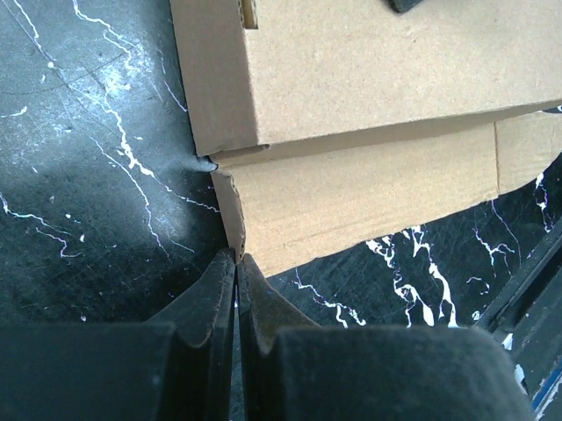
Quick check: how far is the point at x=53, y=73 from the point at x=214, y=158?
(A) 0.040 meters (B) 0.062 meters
(B)
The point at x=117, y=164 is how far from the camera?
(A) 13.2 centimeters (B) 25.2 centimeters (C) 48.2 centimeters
(A)
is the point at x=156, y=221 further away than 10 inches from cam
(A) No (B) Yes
(A)
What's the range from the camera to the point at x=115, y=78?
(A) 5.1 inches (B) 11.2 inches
(A)
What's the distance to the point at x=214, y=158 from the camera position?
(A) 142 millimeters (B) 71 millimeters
(A)
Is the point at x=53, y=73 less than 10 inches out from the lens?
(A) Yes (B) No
(A)
